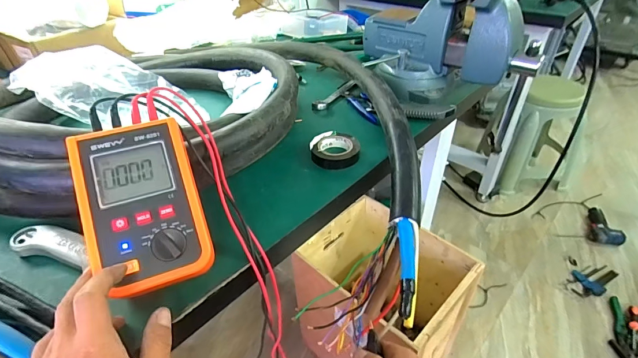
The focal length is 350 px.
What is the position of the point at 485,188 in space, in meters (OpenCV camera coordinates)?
(0.806, 0.046, 1.685)

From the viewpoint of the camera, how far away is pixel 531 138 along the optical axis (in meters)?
1.57

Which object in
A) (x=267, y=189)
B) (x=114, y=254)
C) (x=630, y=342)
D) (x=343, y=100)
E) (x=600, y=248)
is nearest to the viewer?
(x=114, y=254)

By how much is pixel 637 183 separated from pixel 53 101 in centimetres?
243.7

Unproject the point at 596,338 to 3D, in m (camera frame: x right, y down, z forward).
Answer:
(0.924, 0.532, 1.159)

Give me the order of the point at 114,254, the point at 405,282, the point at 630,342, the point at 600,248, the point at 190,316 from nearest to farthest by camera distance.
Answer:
the point at 114,254
the point at 190,316
the point at 405,282
the point at 630,342
the point at 600,248

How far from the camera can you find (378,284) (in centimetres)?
42.6

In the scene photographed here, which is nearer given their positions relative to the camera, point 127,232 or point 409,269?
point 127,232

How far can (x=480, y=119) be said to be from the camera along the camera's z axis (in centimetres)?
241.9

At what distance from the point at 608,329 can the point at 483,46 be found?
3.885 ft

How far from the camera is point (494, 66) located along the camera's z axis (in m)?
0.59

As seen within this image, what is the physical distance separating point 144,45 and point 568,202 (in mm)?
1950

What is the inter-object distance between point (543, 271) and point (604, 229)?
384 millimetres

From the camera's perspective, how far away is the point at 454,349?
44.32 inches

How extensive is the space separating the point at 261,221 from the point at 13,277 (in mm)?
268

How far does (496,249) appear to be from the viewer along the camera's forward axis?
147.1cm

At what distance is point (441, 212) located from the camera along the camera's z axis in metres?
1.64

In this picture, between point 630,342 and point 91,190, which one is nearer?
point 91,190

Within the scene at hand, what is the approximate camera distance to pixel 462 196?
181.8cm

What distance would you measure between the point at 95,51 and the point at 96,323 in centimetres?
56.9

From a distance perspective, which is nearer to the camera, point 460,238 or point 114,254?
point 114,254

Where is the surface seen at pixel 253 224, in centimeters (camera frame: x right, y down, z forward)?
(-8.1, 5.6, 43.0)

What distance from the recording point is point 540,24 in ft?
4.17
